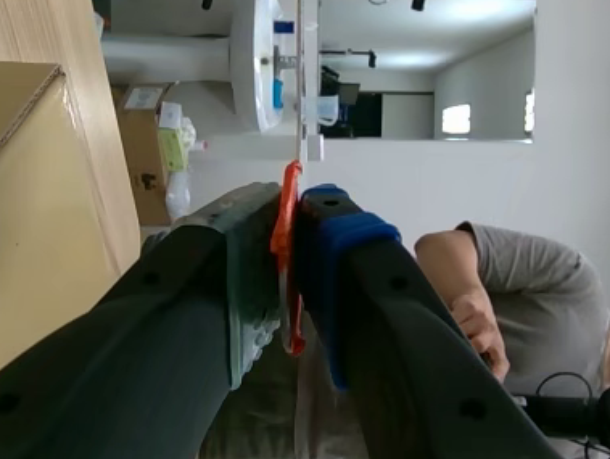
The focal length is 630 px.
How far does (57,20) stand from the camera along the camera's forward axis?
16.96 inches

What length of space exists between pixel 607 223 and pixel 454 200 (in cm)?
63.4

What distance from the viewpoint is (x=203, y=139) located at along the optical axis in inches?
93.92

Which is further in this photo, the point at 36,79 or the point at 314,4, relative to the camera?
the point at 314,4

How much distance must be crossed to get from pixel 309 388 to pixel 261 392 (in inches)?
3.43

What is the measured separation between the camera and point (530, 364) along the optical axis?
3.405 ft

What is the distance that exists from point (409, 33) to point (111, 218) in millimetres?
2234

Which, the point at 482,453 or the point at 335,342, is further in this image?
the point at 335,342

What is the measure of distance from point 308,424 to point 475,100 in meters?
1.949

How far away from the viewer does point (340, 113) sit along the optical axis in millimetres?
2607

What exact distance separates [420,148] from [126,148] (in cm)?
111.8

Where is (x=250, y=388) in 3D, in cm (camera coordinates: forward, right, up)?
(109.6, -9.1, -26.8)

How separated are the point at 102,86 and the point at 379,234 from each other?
18.61 inches

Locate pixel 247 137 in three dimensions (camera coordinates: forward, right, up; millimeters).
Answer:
(2373, -214, 346)

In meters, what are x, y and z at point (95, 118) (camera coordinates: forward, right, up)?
(0.516, -0.168, 0.090)

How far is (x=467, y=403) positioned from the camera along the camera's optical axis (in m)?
0.068

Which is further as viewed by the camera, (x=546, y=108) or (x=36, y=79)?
(x=546, y=108)

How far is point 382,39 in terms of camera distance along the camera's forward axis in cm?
260.4

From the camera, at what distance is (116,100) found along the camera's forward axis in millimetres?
2113

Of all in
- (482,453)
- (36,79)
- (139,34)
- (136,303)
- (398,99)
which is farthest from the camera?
(398,99)

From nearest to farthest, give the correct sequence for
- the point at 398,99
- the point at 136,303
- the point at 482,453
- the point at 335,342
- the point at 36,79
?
the point at 482,453 < the point at 136,303 < the point at 335,342 < the point at 36,79 < the point at 398,99

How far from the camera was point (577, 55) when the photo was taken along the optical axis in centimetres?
237.9

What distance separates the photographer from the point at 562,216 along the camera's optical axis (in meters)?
2.488
